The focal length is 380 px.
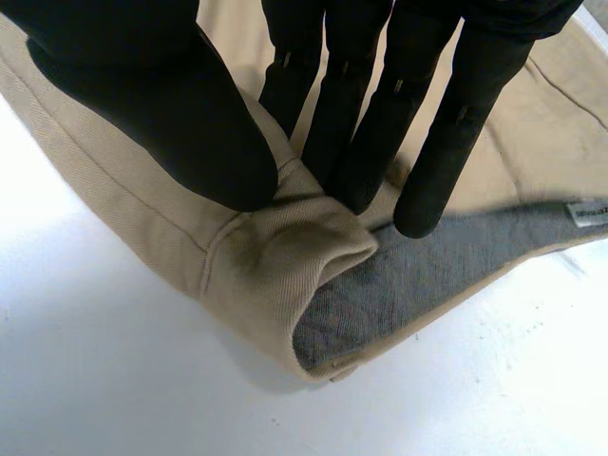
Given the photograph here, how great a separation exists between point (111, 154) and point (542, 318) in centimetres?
21.2

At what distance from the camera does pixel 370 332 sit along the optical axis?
14.5cm

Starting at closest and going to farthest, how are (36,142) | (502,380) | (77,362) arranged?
1. (77,362)
2. (36,142)
3. (502,380)

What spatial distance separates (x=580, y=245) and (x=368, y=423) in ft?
0.646

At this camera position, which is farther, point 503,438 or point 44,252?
point 503,438

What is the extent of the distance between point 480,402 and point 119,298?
144mm

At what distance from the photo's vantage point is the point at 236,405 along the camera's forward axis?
115mm

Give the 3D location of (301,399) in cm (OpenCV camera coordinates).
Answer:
(0.0, 5.8, 12.4)

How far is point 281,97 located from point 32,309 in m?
0.104

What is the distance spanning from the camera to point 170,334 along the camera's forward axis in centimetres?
11.6

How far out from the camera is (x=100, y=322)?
110mm

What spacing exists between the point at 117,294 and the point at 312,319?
0.067 metres

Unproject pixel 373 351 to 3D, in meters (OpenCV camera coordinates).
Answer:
(0.028, 0.048, 0.142)

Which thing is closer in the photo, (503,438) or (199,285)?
(199,285)

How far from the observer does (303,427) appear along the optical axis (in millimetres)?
120

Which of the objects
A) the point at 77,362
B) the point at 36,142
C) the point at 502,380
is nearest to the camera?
the point at 77,362

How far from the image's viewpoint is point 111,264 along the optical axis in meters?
0.118

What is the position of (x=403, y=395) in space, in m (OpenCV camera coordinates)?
(0.038, 0.064, 0.140)

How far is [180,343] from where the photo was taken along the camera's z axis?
4.56 inches

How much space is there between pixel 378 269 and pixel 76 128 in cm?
12.7

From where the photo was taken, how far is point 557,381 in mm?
176

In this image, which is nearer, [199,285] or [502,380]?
[199,285]

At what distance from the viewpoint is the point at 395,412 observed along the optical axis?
136 mm
